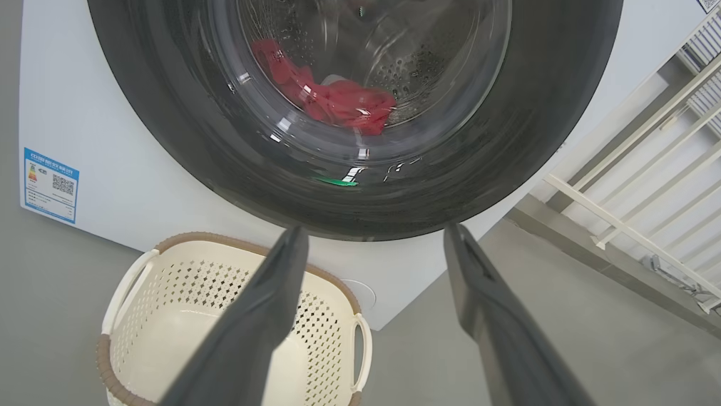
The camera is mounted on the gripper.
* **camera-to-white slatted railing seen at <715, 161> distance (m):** 1.238
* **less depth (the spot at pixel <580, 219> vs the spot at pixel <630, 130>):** spot at pixel <630, 130>
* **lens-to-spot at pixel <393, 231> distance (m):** 0.457
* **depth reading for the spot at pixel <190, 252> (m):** 0.474
